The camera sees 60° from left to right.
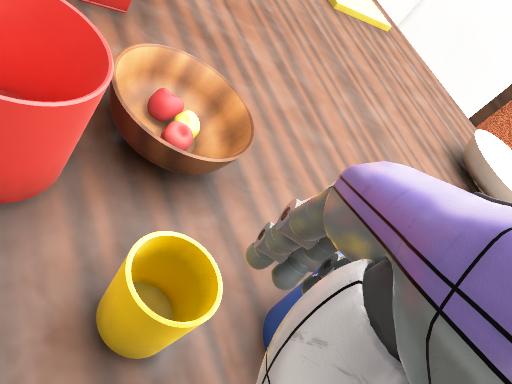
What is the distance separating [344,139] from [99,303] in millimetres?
412

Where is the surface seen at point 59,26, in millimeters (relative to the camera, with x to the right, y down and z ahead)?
(-126, -107, 284)

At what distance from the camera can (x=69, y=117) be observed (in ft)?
0.780

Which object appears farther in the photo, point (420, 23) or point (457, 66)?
point (420, 23)

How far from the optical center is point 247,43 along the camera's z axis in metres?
0.599

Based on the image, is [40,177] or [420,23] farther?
[420,23]

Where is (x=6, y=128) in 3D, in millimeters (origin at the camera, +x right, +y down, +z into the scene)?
(-126, -32, 222)

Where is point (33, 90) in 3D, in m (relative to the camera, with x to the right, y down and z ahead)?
(-0.160, -0.073, 0.318)

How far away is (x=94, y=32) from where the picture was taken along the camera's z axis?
27.6 cm

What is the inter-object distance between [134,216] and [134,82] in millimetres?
129

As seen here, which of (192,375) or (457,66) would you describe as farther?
(457,66)

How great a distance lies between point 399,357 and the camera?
0.274 feet

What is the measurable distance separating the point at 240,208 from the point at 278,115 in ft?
0.580

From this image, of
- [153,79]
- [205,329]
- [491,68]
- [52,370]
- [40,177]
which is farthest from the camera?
[491,68]

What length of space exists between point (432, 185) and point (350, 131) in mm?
530

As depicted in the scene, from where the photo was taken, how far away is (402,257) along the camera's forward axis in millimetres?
82

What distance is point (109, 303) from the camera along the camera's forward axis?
0.246 meters

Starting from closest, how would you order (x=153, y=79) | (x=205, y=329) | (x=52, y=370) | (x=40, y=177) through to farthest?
(x=52, y=370), (x=40, y=177), (x=205, y=329), (x=153, y=79)

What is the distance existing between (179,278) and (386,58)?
0.784 m

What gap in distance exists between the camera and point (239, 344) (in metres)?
0.315

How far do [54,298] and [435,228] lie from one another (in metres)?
0.244

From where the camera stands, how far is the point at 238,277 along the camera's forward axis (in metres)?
0.350

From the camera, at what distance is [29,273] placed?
262 millimetres
